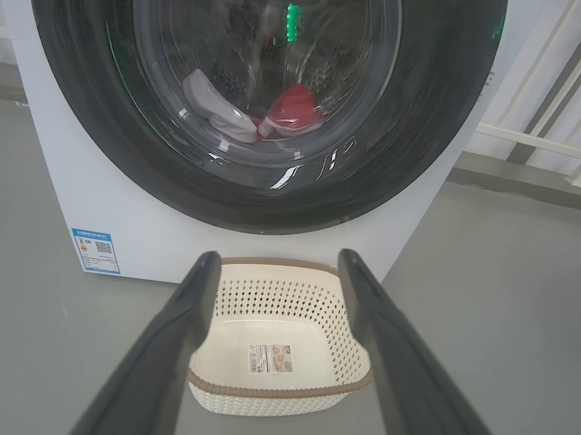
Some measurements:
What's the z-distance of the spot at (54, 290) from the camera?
The range from the camera to the spot at (54, 290) is 0.488 metres.
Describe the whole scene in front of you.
You are facing a white front-loading washing machine with a dark round door, and red and white fabric can be seen through its glass. A cream-coloured perforated basket with a brown rim sits on the grey floor in front of it, with your two gripper fingers in view on either side. Pale bars are visible in the background on the right.
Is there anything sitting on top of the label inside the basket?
No, nothing is covering the label in the basket.
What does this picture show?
It shows a white front-loading washing machine with some red and white fabric inside and an open cream basket on the floor in front of it.
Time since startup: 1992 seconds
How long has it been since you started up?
It has been 1992 seconds since startup.
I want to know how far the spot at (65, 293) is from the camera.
From where the picture was taken, the spot at (65, 293) is about 0.489 metres away.
